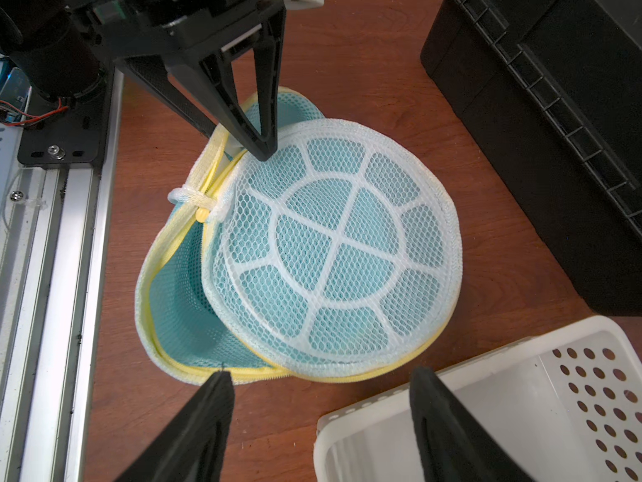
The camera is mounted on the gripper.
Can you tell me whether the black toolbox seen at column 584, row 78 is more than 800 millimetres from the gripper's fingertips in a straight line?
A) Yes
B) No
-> B
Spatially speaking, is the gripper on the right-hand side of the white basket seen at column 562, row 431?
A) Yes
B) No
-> B
